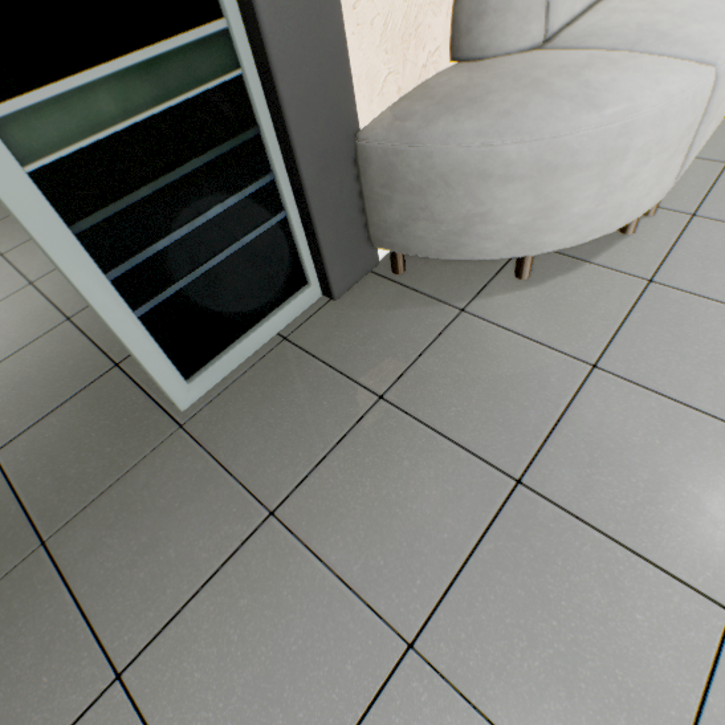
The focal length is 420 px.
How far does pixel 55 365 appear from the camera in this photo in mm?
1799

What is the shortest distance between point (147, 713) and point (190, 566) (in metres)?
0.31

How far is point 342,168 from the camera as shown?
1.50m

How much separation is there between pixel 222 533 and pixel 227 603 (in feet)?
0.61

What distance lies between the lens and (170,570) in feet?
3.85

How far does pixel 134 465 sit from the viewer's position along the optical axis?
4.63 feet

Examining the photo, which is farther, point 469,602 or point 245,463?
point 245,463

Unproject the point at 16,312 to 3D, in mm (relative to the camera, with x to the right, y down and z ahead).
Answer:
(-1706, -248, 2099)

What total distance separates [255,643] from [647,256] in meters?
1.89

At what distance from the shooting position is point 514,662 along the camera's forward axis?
3.05 ft

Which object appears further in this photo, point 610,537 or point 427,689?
point 610,537

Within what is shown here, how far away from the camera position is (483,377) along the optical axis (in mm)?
1428

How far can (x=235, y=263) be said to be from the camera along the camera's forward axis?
4.77 feet

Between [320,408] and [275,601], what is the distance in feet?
1.91

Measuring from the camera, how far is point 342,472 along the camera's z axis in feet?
4.21

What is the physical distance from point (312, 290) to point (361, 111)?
2.22 ft

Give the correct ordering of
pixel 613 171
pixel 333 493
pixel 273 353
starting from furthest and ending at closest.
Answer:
pixel 273 353 → pixel 613 171 → pixel 333 493

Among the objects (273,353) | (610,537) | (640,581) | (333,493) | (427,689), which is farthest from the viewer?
(273,353)

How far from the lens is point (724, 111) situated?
67.4 inches

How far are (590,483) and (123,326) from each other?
4.53 ft

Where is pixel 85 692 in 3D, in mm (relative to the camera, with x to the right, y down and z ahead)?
(-660, 787, 1018)

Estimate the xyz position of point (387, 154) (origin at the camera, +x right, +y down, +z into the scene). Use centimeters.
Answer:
(8, -68, 139)

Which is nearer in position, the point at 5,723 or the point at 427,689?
the point at 427,689
